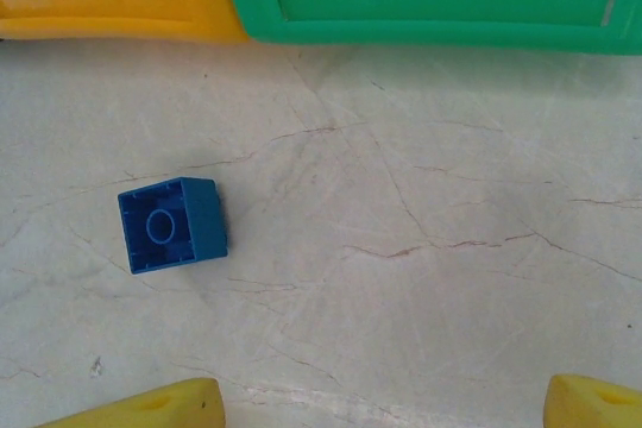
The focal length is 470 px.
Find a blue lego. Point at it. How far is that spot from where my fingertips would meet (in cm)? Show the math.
Where the fingertips would meet: pixel (382, 401), depth: about 9.3 cm
Blue lego: pixel (172, 222), depth: about 17.3 cm
Forward = object depth - fingertip depth = 17.3 - 9.3 = 8.0 cm
Right of the fingertips: about -7.6 cm
Down from the fingertips: about -3.6 cm
Distance = sqrt(forward^2 + right^2 + down^2) = sqrt(8.0^2 + (-7.6)^2 + (-3.6)^2) = 11.6 cm
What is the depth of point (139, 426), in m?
0.070
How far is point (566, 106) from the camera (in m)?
0.151
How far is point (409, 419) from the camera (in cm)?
17.2
